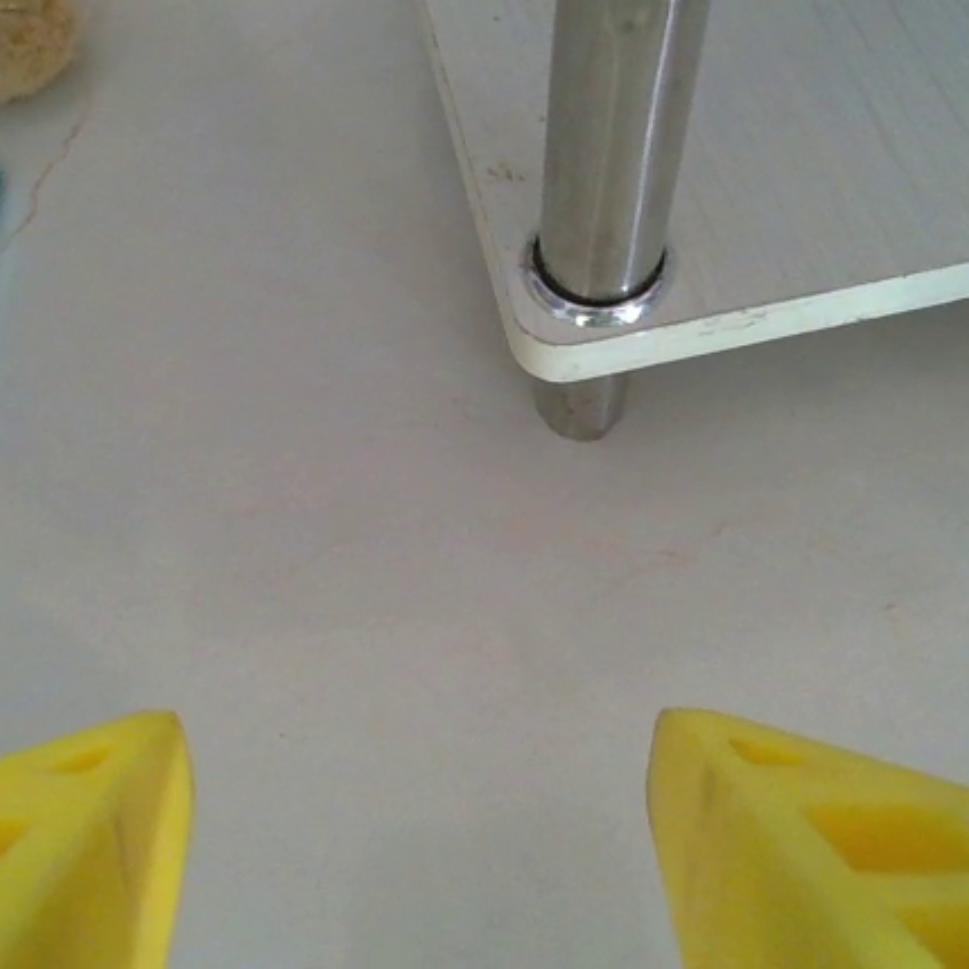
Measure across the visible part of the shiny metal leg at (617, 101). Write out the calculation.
Real size ≈ 2.2 cm
Edges: (549, 94), (688, 109)
Apparent size = √((688 - 549)² + (109 - 94)²) = 140 px
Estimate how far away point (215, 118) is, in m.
0.31
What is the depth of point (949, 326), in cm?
24.3
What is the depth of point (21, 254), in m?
0.29
